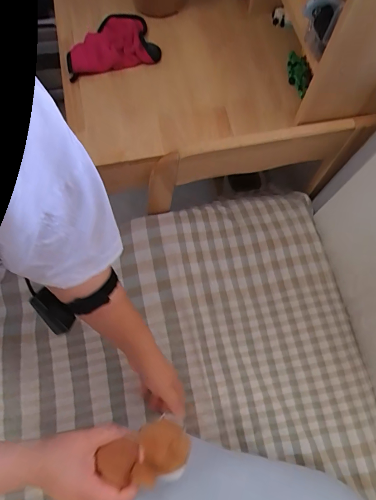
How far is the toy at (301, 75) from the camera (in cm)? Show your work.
Endpoints: (295, 52), (301, 99)
Physical size ≈ 9.0 cm
Size in the image = sqrt((301 - 295)^2 + (99 - 52)^2) = 47 px
Focal length ≈ 350 px
Distance from the camera = focal length * physical size / size in the image = 350 * 9.0 / 47 = 67.0 cm
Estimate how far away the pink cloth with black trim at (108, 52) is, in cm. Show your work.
Endpoints: (67, 67), (160, 47)
Physical size ≈ 18.5 cm
Size in the image = sqrt((160 - 67)^2 + (67 - 47)^2) = 95 px
Distance from the camera = focal length * physical size / size in the image = 350 * 18.5 / 95 = 68.2 cm
